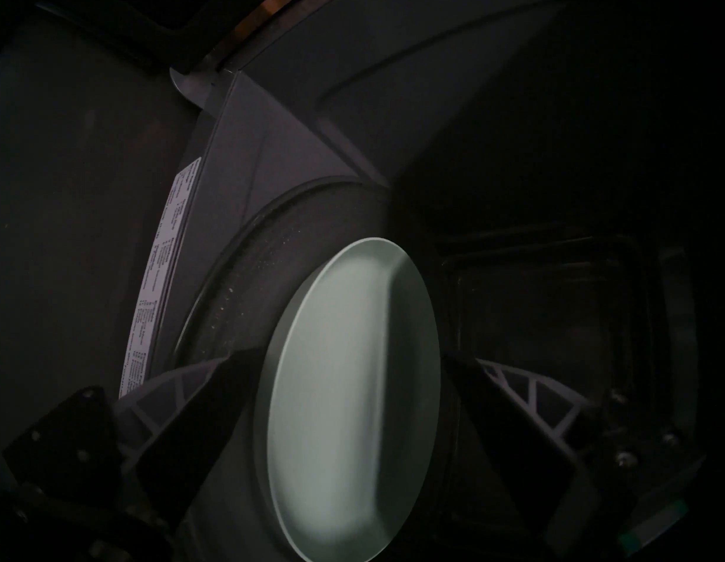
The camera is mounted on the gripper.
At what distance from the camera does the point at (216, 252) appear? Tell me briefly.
Roughly 4.7 inches from the viewpoint.
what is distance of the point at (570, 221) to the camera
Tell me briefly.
10.9 inches.
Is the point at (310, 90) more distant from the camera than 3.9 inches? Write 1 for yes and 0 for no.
1
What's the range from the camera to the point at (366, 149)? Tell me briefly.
That's 7.9 inches.
